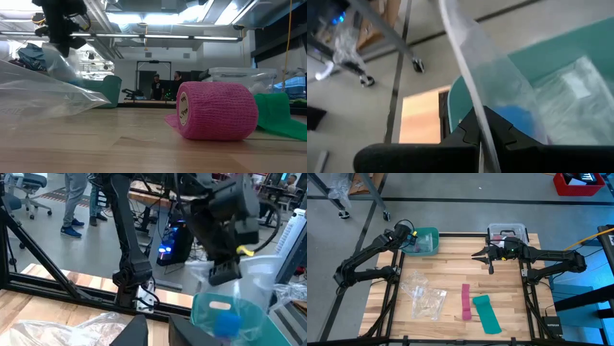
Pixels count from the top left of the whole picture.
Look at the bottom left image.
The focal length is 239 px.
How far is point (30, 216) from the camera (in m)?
3.629
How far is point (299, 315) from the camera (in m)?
1.551
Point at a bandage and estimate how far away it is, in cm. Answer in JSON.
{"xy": [226, 325], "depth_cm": 60.9}
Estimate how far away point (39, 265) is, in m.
0.842
